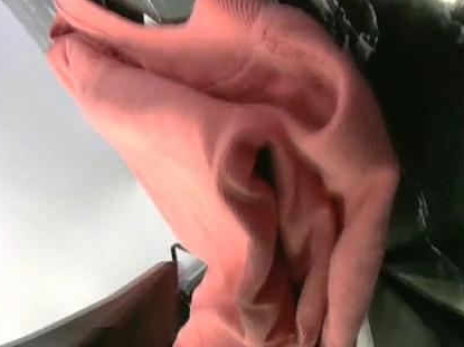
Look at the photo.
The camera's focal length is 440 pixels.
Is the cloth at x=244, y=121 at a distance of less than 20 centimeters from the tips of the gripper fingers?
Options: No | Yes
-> Yes
